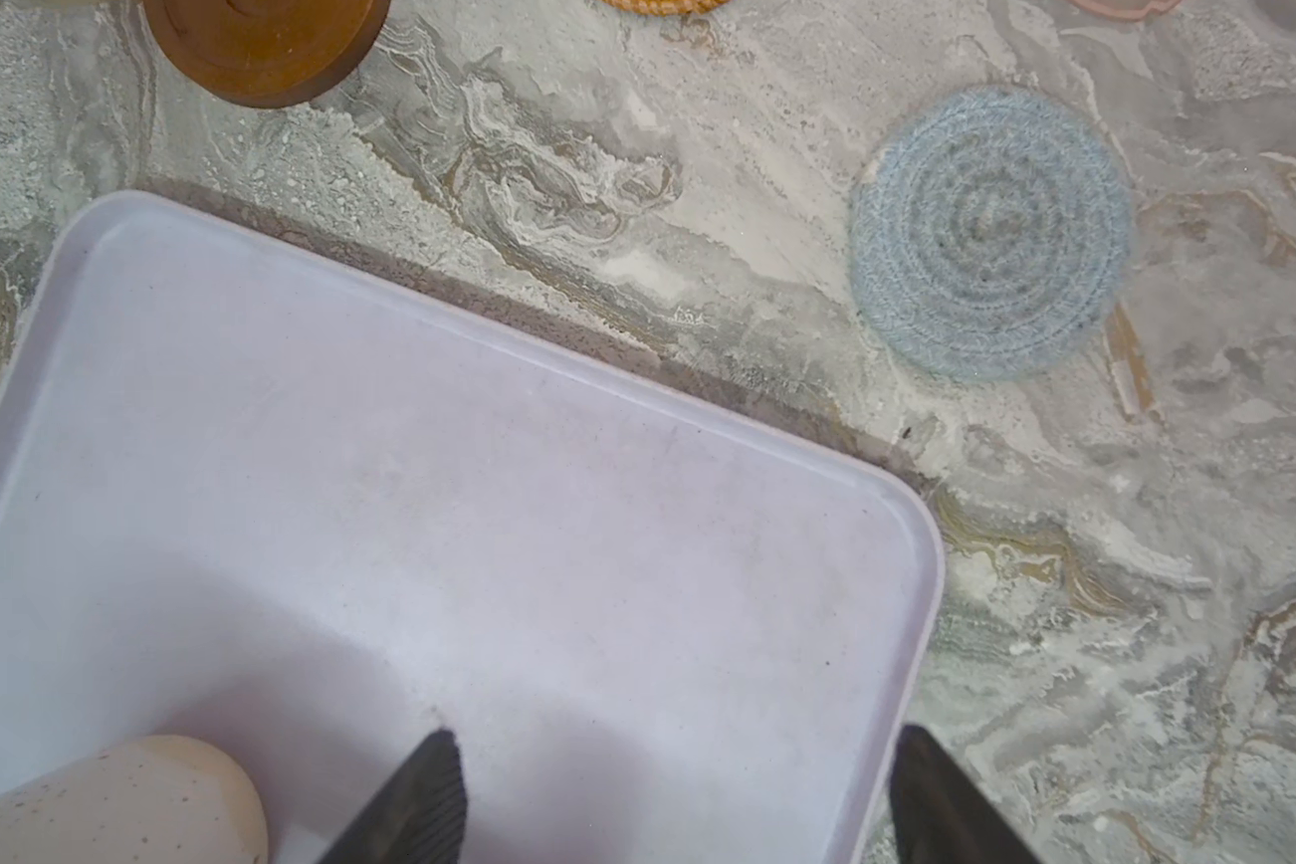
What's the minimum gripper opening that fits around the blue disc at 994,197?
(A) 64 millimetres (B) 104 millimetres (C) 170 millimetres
B

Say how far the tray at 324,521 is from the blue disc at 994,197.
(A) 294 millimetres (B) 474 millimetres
A

